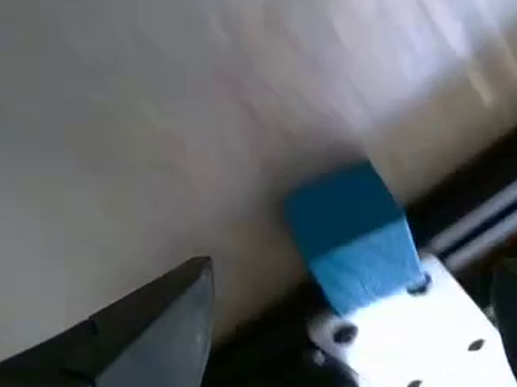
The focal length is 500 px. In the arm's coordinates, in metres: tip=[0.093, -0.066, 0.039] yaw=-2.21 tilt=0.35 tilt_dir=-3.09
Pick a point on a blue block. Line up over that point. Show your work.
Blue block: at (344, 216)
Where the gripper would land: (309, 178)
Gap right in the picture ~ 0.007 m
Gap up in the picture ~ -0.004 m
Picture right, in the arm's axes = (cos(yaw), sin(yaw)) = (cos(-2.21), sin(-2.21)) = (-0.597, -0.803)
Picture up, in the arm's axes = (-sin(yaw), cos(yaw)) = (0.803, -0.597)
Move = gap right * picture right + gap up * picture up = 0.007 * (-0.597, -0.803) + (-0.004) * (0.803, -0.597) = (-0.007, -0.003) m
New position = tip + move = (0.093, -0.066) + (-0.007, -0.003) = (0.086, -0.069) m
Length of the move = sqrt((-0.007)**2 + (-0.003)**2) = 0.008 m
Already lined up (within 0.02 m)? 0.008 < 0.02, so yes
